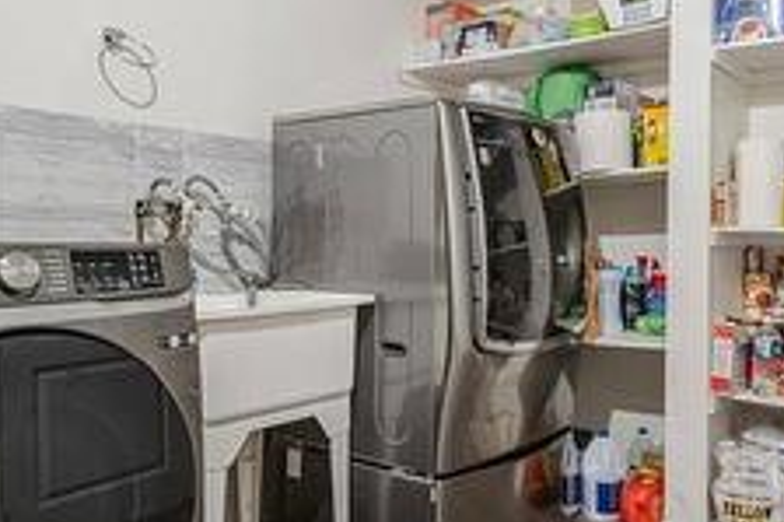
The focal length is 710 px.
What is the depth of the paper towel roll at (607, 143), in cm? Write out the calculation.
Endpoints: (604, 108), (604, 172)
True size ≈ 22.0 cm
Size in pixels = 172 - 108 = 64 px
Distance from the camera = focal length * true size / size in pixels = 710 * 22.0 / 64 = 244.1 cm
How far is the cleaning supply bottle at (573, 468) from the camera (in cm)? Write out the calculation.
Endpoints: (572, 430), (571, 517)
True size ≈ 31.2 cm
Size in pixels = sqrt((572 - 571)^2 + (517 - 430)^2) = 87 px
Distance from the camera = focal length * true size / size in pixels = 710 * 31.2 / 87 = 254.6 cm
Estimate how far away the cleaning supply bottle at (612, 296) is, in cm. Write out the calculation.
Endpoints: (609, 264), (611, 337)
True size ≈ 25.8 cm
Size in pixels = sqrt((611 - 609)^2 + (337 - 264)^2) = 73 px
Distance from the camera = focal length * true size / size in pixels = 710 * 25.8 / 73 = 250.9 cm
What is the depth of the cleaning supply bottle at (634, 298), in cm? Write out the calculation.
Endpoints: (639, 257), (639, 330)
True size ≈ 25.7 cm
Size in pixels = 330 - 257 = 73 px
Distance from the camera = focal length * true size / size in pixels = 710 * 25.7 / 73 = 250.0 cm
